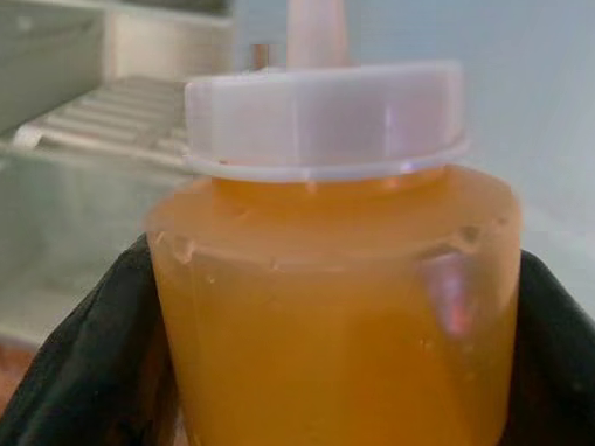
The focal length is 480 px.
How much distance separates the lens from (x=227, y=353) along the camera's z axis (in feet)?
0.199

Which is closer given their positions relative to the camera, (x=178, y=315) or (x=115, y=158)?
(x=178, y=315)

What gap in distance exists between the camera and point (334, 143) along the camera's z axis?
60 mm

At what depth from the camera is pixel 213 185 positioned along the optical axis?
0.068m

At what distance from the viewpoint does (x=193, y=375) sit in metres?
0.065

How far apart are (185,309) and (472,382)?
0.039 meters

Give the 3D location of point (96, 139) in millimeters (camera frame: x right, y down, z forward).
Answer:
(-229, -95, 530)

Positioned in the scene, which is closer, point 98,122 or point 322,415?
point 322,415

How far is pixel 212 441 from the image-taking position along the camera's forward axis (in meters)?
0.067

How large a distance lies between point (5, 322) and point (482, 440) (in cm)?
68.0

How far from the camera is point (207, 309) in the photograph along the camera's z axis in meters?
0.060

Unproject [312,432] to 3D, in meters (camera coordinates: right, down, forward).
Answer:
(0.002, 0.027, 0.061)

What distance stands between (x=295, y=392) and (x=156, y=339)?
0.020 metres

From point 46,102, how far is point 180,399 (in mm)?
602

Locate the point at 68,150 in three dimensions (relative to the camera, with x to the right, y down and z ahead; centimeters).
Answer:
(-26.5, -8.5, 53.6)

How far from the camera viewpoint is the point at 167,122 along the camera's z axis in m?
0.590

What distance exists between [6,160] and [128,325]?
57.3cm

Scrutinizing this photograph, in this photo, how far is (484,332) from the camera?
0.063 meters

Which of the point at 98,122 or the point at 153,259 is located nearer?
the point at 153,259

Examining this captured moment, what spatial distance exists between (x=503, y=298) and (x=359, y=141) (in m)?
0.029

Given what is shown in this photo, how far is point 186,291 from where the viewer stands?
0.062m
